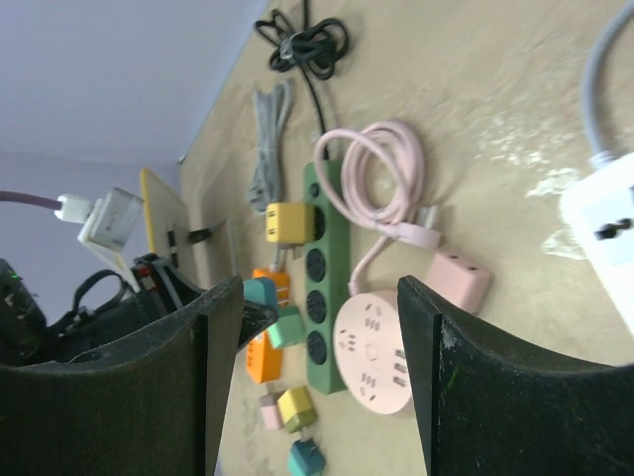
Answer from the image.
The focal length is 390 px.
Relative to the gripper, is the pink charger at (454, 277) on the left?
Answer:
no
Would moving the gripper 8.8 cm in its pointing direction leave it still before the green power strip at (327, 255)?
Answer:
yes
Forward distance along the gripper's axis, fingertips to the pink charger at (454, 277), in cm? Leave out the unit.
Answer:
7.6
